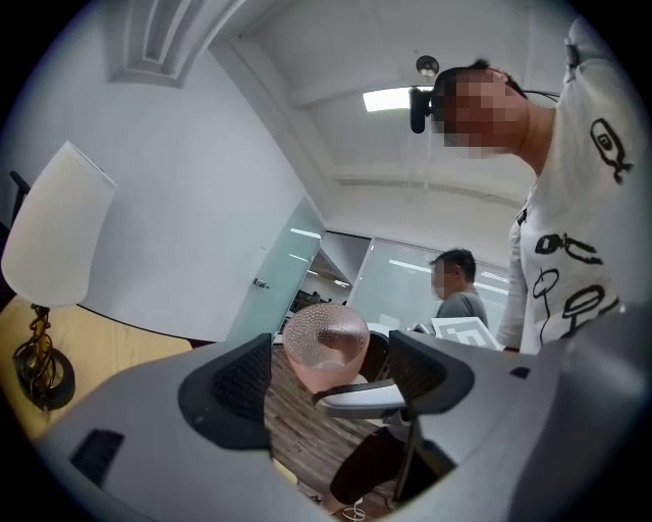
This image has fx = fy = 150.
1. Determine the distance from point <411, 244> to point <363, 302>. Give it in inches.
About 42.1 inches
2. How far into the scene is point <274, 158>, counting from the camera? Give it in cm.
About 157.8 centimeters
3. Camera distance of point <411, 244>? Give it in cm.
About 203.7 centimeters
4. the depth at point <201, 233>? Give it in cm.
About 114.9 centimeters
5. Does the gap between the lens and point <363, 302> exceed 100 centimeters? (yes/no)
Yes
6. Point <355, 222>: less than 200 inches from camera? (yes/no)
Yes
